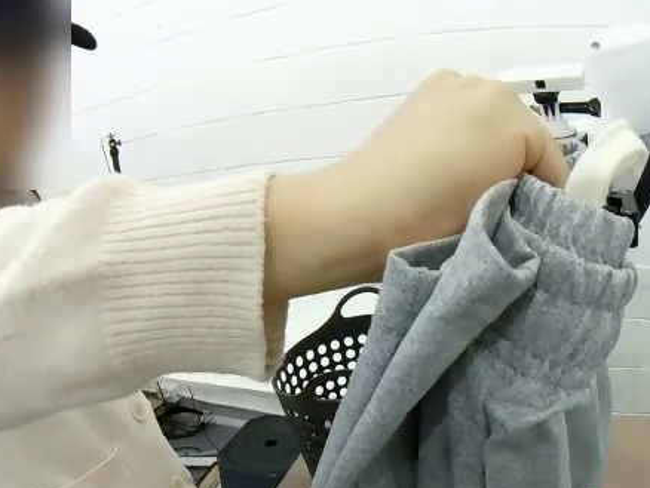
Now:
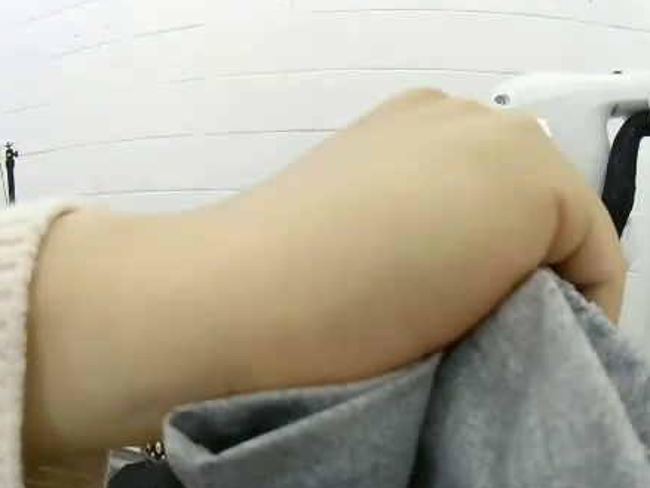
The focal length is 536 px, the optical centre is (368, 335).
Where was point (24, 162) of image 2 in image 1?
[126, 149]
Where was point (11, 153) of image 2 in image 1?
[114, 142]
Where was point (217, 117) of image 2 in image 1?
[308, 91]
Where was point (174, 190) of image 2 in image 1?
[275, 163]
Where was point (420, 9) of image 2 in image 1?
out of view
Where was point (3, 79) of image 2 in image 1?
[93, 75]
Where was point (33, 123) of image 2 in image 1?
[129, 113]
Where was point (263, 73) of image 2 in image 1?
[347, 46]
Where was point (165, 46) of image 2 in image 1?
[249, 29]
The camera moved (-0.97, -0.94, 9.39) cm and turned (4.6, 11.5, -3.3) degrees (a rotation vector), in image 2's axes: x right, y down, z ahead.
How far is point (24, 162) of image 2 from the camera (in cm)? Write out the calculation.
Same point in image 1: (126, 149)
Lens distortion: too large to triangulate
Estimated depth ~ 175.3 cm
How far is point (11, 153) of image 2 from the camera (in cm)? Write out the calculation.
Same point in image 1: (114, 142)
Lens distortion: too large to triangulate
Estimated depth ~ 139.1 cm
